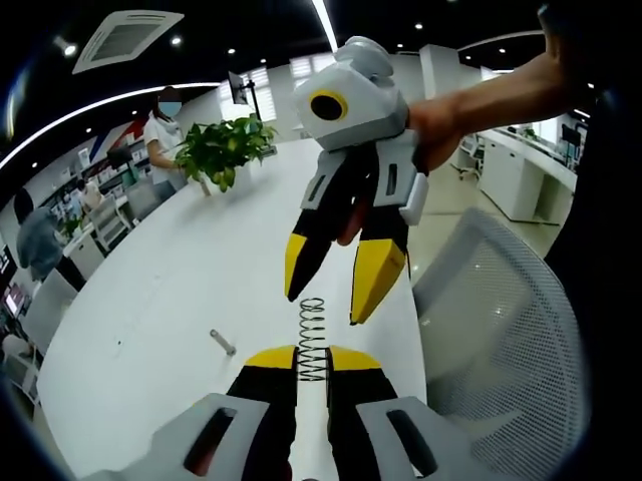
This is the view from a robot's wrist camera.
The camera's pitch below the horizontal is 36°.
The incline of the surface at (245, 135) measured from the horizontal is 89°.
